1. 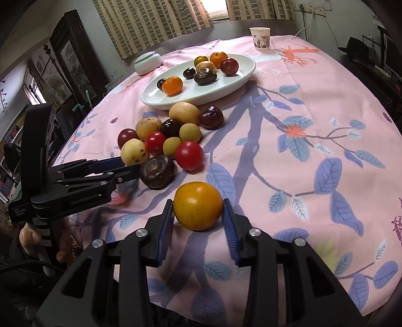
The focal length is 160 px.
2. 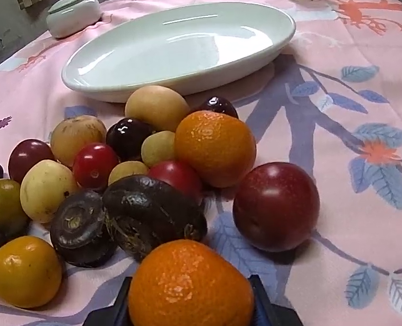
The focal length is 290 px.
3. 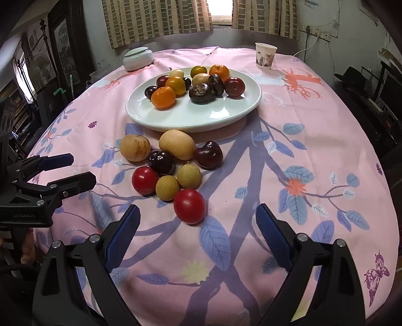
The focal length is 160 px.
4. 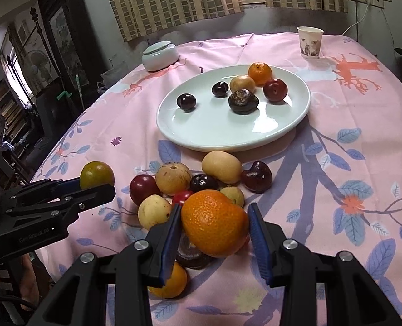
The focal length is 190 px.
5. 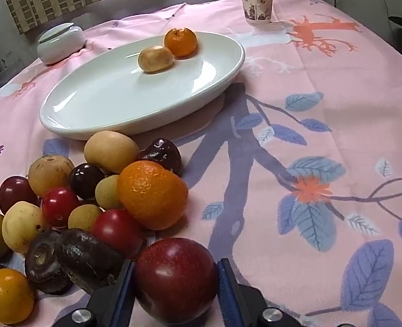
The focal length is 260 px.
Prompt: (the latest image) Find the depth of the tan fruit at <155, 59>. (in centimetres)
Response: Roughly 31.8 cm from the viewpoint.

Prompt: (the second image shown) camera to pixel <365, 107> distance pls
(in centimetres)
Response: Somewhere near 20.0 cm.

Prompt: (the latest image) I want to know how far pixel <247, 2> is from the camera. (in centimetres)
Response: The depth is 44.2 cm.

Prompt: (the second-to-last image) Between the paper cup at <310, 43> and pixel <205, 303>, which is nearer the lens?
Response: The nearer one is pixel <205, 303>.

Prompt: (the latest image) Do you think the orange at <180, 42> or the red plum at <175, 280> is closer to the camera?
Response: The closer one is the red plum.

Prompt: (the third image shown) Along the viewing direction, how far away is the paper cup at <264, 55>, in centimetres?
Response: The camera is 36.1 cm from the paper cup at <264, 55>.

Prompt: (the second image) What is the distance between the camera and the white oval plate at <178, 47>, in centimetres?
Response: That's 33.6 cm.

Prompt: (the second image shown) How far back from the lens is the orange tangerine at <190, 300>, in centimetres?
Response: It's about 8.1 cm away.

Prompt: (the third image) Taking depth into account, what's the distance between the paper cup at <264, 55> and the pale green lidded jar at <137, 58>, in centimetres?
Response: Roughly 47.9 cm.

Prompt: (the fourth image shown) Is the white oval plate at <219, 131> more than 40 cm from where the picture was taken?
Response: No.

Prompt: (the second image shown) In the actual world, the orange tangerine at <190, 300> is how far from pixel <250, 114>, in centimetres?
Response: Around 16.3 cm.

